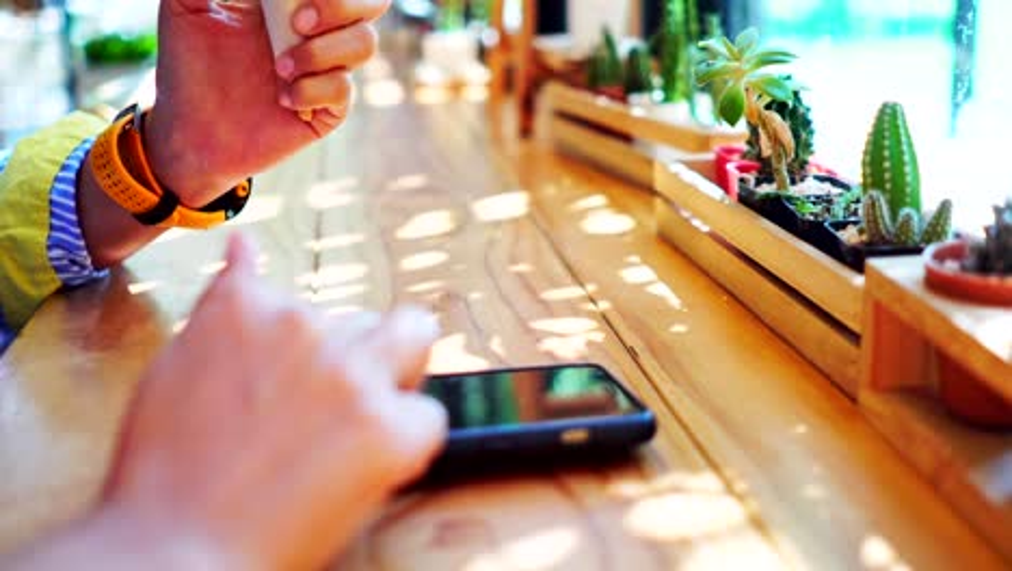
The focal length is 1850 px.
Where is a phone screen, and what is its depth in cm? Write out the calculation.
Position in the image: (530, 396)
Opposite edges: (427, 392), (628, 394)
Span in the image = √((628 − 427)² + (394 − 392)²) = 201 px
True span ≈ 7.2 cm
Depth = focal length × true span / span in the image = 1850 × 7.2 / 201 = 66.3 cm
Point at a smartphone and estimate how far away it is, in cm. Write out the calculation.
Position in the image: (539, 414)
Opposite edges: (424, 390), (651, 414)
Span in the image = √((651 − 424)² + (414 − 390)²) = 228 px
True span ≈ 8.0 cm
Depth = focal length × true span / span in the image = 1850 × 8.0 / 228 = 64.9 cm
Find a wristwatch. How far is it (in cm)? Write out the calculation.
Position in the image: (143, 184)
Opposite edges: (94, 145), (219, 223)
Span in the image = √((219 − 94)² + (223 − 145)²) = 147 px
True span ≈ 7.2 cm
Depth = focal length × true span / span in the image = 1850 × 7.2 / 147 = 90.6 cm
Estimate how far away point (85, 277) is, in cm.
89.9
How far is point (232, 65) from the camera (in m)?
0.895
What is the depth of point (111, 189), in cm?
90.0
